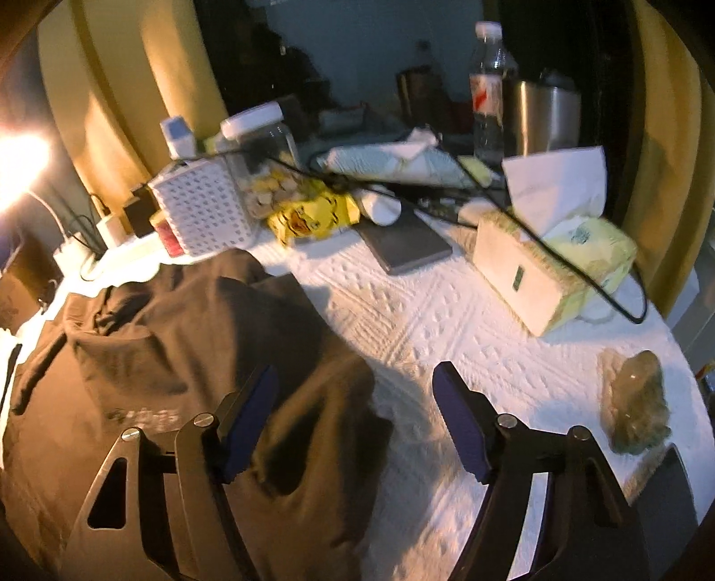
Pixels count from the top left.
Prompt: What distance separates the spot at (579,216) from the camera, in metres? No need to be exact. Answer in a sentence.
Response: The distance between the lens and the spot at (579,216) is 0.14 metres.

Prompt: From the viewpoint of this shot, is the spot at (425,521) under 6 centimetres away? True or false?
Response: False

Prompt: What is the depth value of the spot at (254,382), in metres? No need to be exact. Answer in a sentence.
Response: The camera sees the spot at (254,382) at a depth of 0.09 metres.

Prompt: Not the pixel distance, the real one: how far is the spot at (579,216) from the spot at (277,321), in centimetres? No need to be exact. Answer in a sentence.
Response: Measured point to point, the spot at (579,216) and the spot at (277,321) are 23 centimetres apart.

